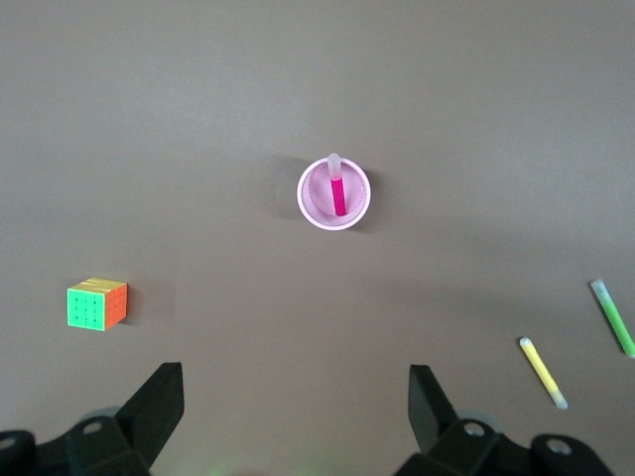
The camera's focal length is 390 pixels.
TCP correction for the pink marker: right: 2.6 cm and up: 13.4 cm
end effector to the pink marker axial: 30.3 cm
